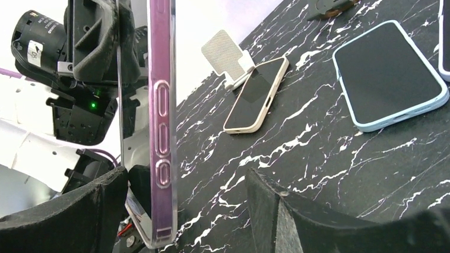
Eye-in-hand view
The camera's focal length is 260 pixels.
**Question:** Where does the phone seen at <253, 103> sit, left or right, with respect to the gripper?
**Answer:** Should be right.

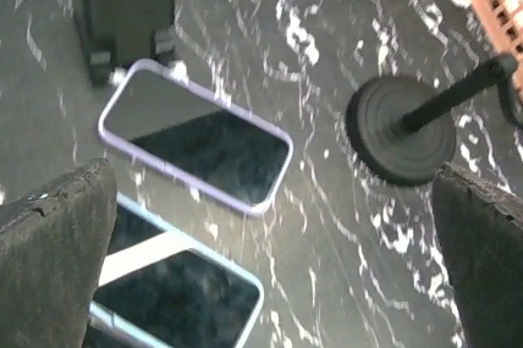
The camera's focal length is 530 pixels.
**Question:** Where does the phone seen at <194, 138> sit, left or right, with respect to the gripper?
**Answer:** Should be left.

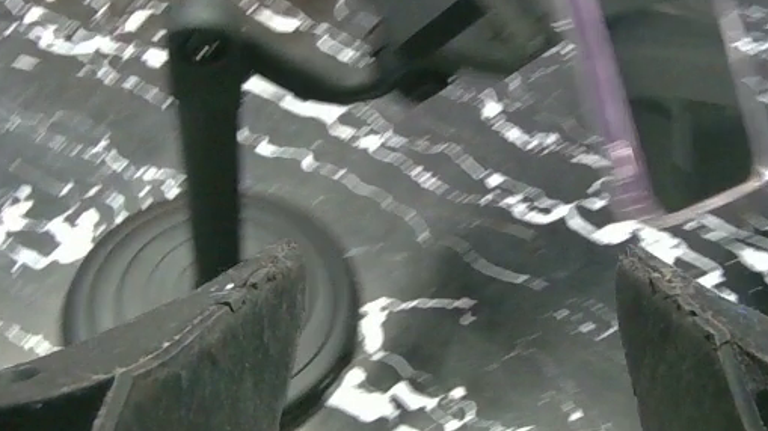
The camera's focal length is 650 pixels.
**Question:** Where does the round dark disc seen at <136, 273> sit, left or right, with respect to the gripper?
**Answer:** Should be left.

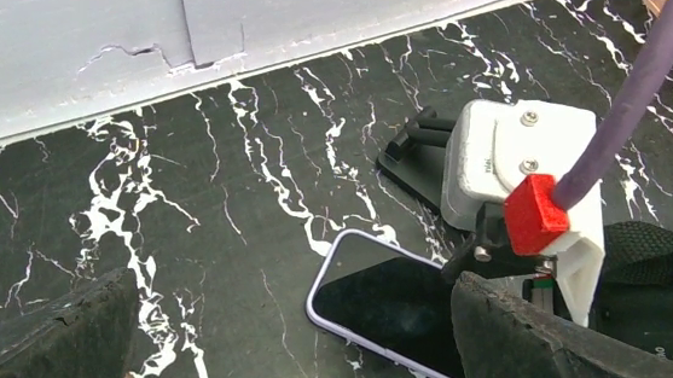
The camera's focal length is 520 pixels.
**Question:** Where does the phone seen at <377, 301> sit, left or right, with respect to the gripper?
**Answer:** Should be right.

